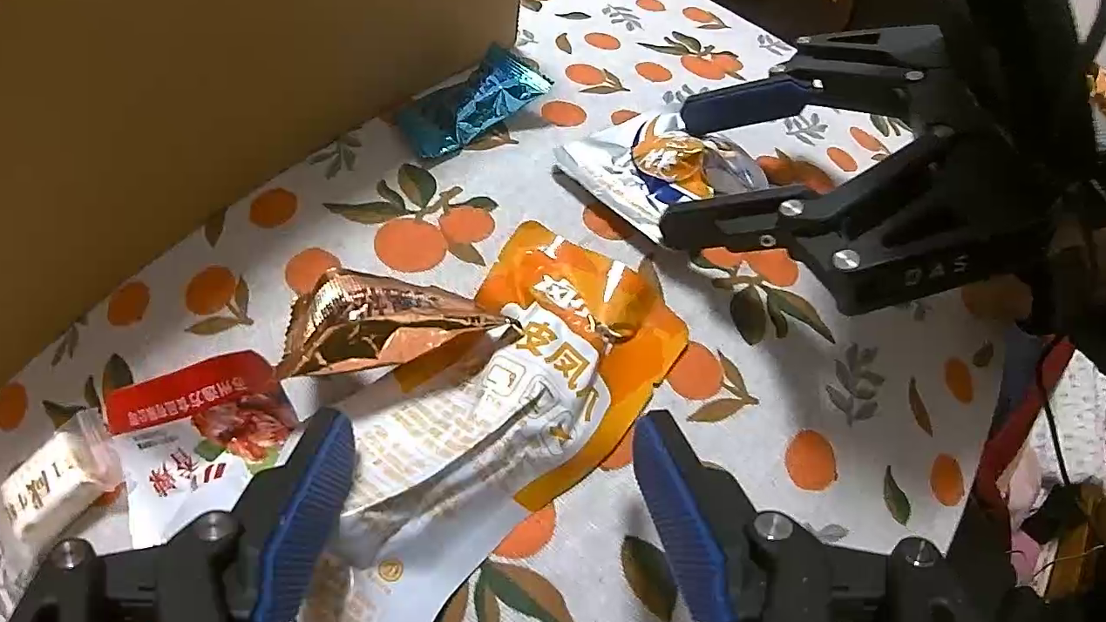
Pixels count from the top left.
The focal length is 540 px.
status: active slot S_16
Roughly how long would you say the copper foil packet at <380, 321> is, in centimetres?
Answer:
5.8 centimeters.
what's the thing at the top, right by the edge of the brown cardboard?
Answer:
it's a small shiny teal foil packet.
Could a parallel gripper set to 4.2 centimeters close around the copper foil packet at <380, 321>? Return a boolean.
Answer:
True
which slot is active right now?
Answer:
slot S_16
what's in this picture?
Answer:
several packaged snacks and shiny wrappers lie on a fruit-patterned tablecloth, with black gripper jaws at the bottom and another black gripper on the right.
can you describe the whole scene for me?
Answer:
a table covered with a white cloth printed with orange fruit and leaves has a handful of colourful food packets scattered on it. black gripper fingers with blue pads reach in from the bottom, and a second gripper comes in from the right next to a silver and orange packet. a plain brown cardboard surface fills the upper left.
